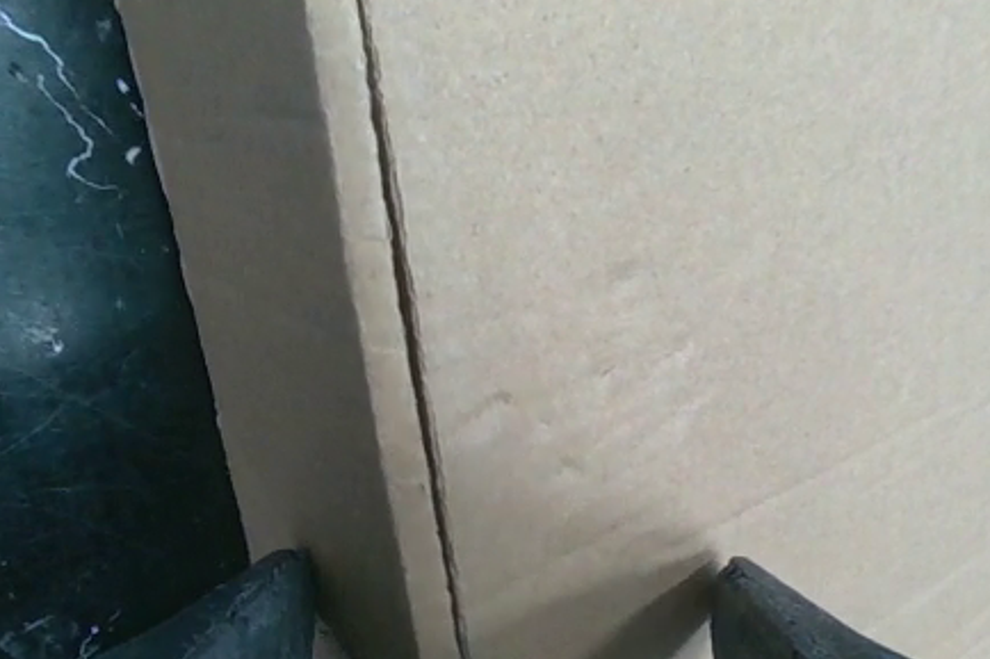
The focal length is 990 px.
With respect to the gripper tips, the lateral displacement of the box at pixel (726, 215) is 1.2in to the right.
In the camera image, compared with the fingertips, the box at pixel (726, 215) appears higher.
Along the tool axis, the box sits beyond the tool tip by 1.1in.
